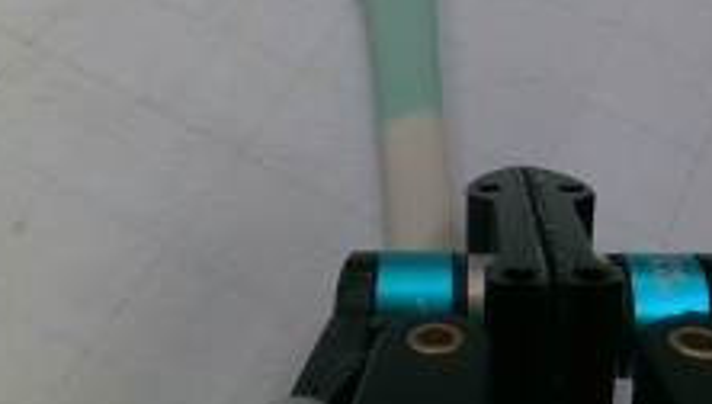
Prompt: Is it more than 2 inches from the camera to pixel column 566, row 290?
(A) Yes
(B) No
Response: (A) Yes

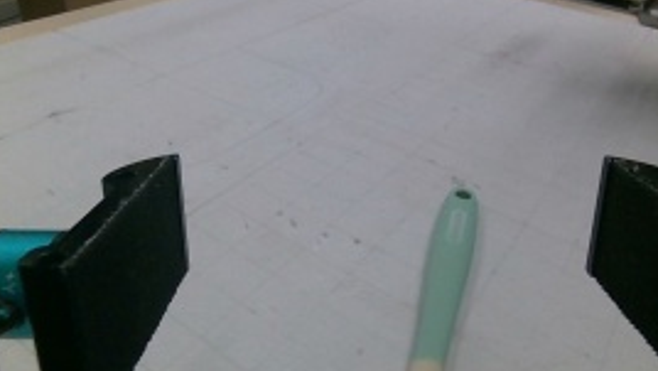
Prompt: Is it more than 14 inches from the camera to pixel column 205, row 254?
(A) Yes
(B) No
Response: (B) No

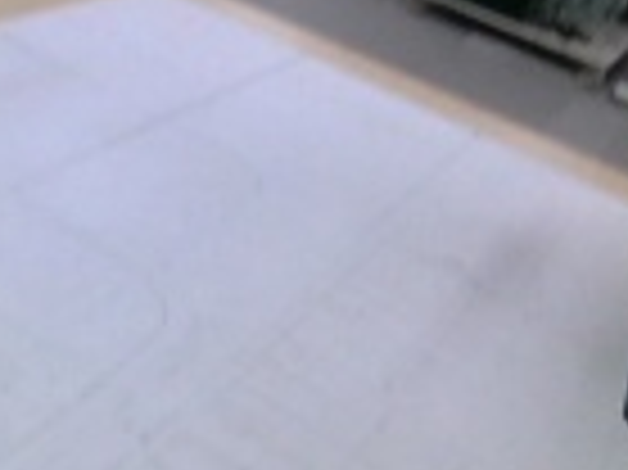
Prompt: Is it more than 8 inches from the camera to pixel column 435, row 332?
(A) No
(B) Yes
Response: (B) Yes

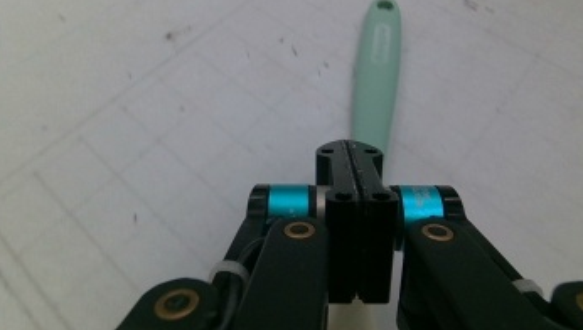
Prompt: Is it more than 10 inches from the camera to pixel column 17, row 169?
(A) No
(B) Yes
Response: (A) No

